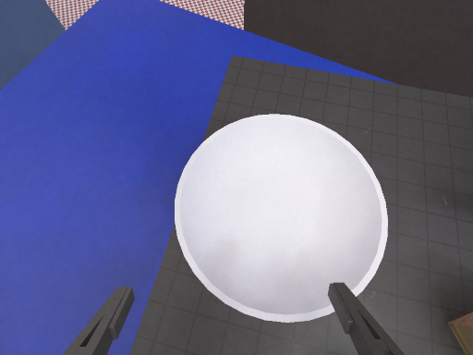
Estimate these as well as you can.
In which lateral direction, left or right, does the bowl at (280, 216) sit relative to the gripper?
right

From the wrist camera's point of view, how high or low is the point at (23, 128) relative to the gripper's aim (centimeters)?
up: 4.6

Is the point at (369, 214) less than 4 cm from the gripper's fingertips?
nope

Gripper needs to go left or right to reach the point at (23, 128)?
left

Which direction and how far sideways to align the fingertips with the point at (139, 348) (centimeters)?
left: 4.8

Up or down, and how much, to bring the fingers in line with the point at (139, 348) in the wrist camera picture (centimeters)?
down: 5.1

